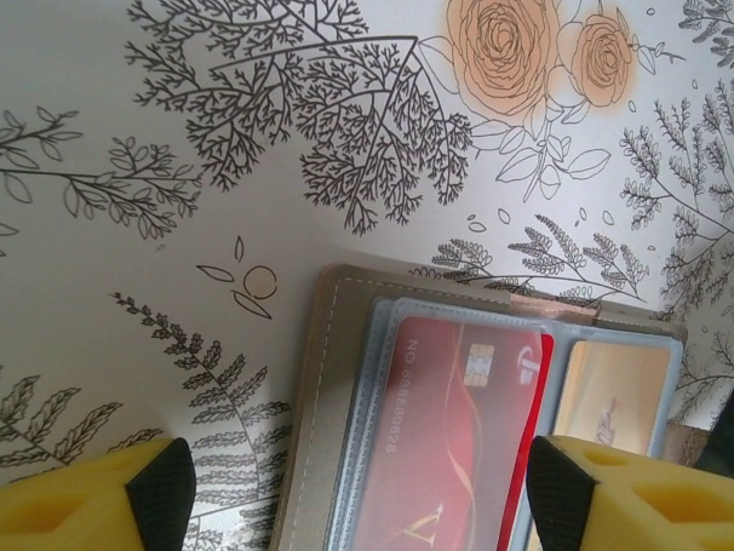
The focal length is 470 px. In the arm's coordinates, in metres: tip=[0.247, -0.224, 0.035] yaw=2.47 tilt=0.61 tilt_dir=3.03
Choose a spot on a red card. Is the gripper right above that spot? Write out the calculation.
Red card: pixel (465, 383)
Spot straight below the gripper: (324, 430)
Offset right in the picture ≈ 0.037 m
Offset up in the picture ≈ 0.006 m
Picture right, in the arm's axes = (cos(yaw), sin(yaw)) = (cos(2.47), sin(2.47)) = (-0.783, 0.622)
Picture up, in the arm's axes = (-sin(yaw), cos(yaw)) = (-0.622, -0.783)
Move = offset right · picture right + offset up · picture up = 0.037 · (-0.783, 0.622) + 0.006 · (-0.622, -0.783) = (-0.033, 0.018) m
New position = tip + move = (0.247, -0.224) + (-0.033, 0.018) = (0.214, -0.206) m
Length of the move = √((-0.033)² + 0.018²) = 0.038 m
Lined up (within 0.02 m)? 0.038 ≥ 0.02, so no
